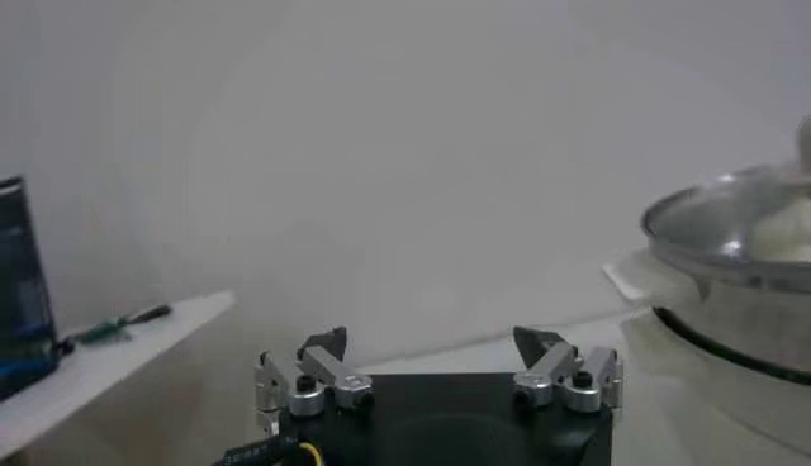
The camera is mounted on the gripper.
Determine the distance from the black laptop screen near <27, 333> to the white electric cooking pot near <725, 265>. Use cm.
roughly 82.9 centimetres
